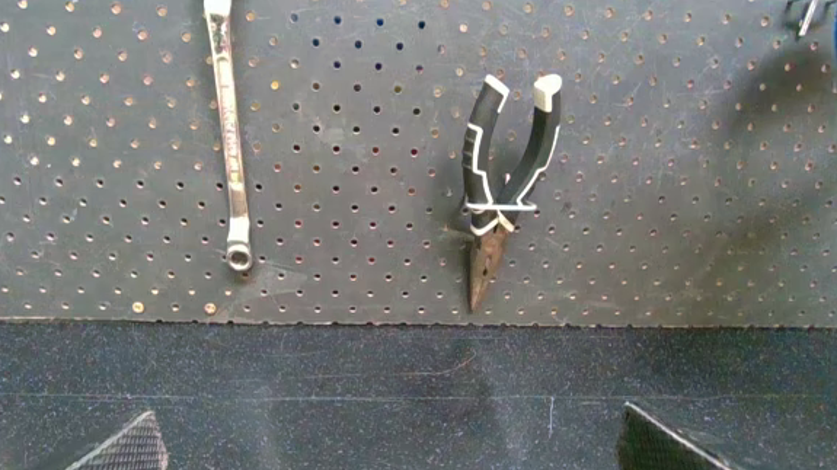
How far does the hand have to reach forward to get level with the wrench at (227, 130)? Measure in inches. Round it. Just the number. 9
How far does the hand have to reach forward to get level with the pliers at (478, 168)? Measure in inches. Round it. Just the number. 8
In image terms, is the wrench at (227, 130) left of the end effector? Yes.
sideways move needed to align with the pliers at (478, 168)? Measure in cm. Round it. 4 to the right
